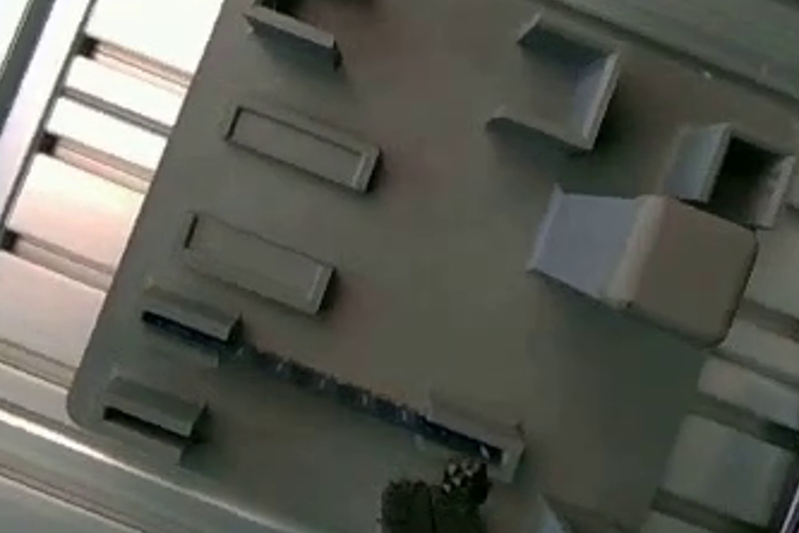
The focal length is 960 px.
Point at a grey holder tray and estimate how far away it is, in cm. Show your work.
Pixel: (375, 286)
Edges: (164, 159), (697, 372)
Apparent size = √((697 − 164)² + (372 − 159)²) = 574 px
Real size ≈ 21.5 cm
Depth = focal length × real size / apparent size = 960 × 21.5 / 574 = 36.0 cm
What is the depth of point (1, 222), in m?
0.361
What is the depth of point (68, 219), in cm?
36.1
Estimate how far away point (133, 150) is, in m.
0.362
